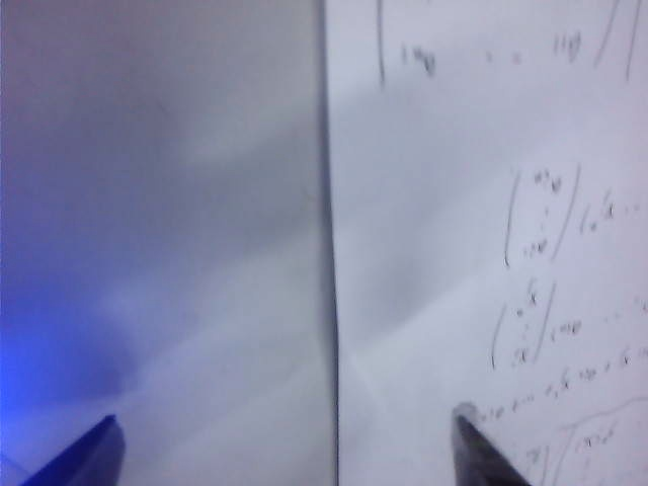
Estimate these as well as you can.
Q1. What's the lateral misalignment of the paper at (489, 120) relative to the jaws?
A1. right: 1.9 in

Q2. Project the fingertip-to-paper vector onto the approach axis: how long is it?
A2. about 2.0 in

